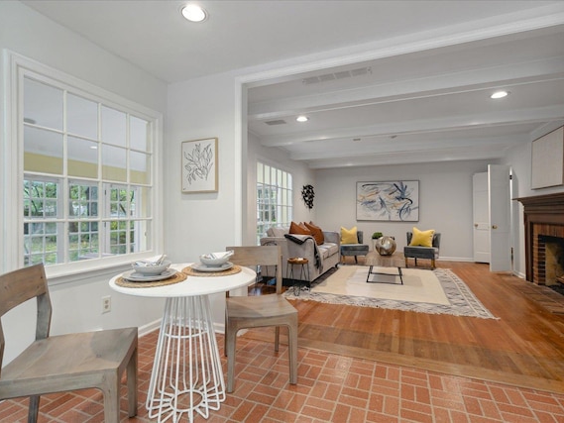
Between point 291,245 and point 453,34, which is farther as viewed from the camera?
point 291,245

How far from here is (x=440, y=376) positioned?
205cm

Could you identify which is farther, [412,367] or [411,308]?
[411,308]

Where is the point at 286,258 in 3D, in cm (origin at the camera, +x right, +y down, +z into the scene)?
(7, 69, 448)

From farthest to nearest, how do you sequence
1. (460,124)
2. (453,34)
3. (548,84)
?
(460,124) → (548,84) → (453,34)

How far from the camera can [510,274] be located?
545 cm

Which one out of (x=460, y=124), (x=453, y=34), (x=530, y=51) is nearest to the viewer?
(x=453, y=34)

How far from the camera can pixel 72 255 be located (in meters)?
2.44

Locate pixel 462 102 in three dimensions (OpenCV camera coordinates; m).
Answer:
(2.21, -1.34, 3.71)

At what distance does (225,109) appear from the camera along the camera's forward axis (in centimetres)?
284

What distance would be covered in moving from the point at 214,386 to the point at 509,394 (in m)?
1.80

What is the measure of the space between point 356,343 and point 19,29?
130 inches

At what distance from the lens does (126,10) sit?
1.99 m

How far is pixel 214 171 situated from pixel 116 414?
6.66 feet

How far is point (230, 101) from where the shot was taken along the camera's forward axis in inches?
112

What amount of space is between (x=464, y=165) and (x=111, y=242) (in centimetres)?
745

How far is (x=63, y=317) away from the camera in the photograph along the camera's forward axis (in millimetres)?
2120

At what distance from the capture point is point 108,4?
1929mm

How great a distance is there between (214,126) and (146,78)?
2.56ft

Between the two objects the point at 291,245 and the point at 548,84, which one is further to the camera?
the point at 291,245

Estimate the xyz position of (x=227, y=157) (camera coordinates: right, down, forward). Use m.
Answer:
(-0.52, -0.51, 2.83)

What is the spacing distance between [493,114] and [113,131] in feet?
15.2

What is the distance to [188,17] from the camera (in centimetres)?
205
